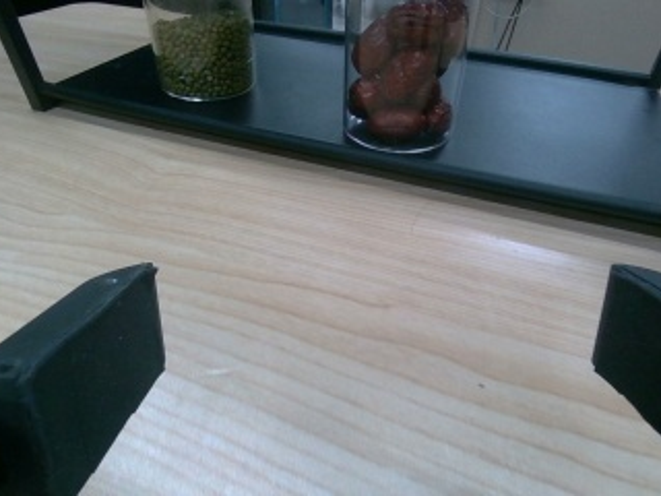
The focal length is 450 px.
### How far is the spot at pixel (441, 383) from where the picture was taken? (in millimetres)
It's roughly 144 millimetres from the lens.

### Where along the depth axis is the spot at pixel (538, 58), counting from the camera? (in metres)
Around 0.353 metres.

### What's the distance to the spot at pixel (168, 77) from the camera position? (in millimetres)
I'd say 287 millimetres.

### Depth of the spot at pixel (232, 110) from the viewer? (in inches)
Maybe 11.1 inches.

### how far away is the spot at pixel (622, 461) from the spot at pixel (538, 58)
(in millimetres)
The distance is about 323 millimetres.

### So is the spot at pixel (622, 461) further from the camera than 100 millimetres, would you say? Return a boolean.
True

